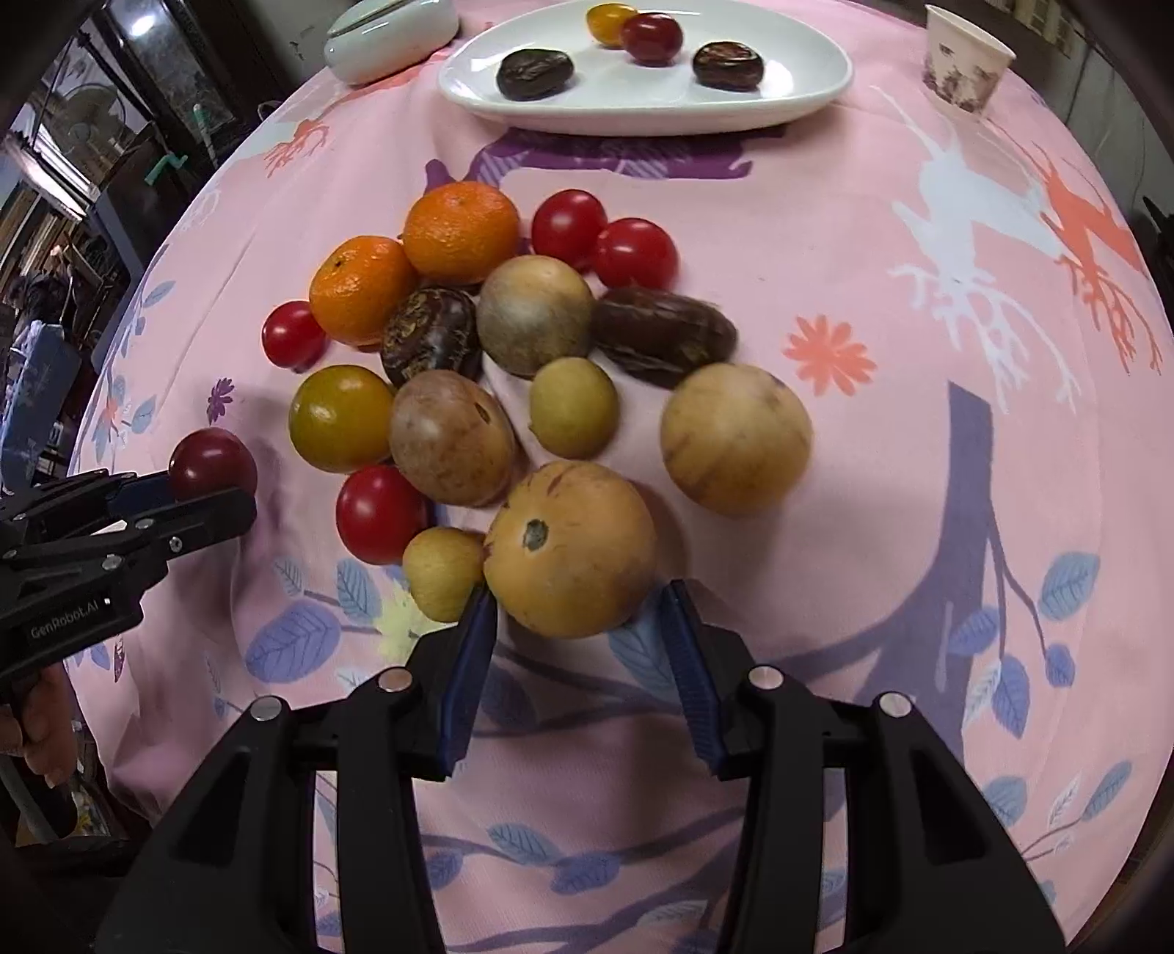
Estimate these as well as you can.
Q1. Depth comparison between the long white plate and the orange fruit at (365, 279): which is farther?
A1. long white plate

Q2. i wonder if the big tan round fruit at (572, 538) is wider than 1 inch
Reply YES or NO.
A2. YES

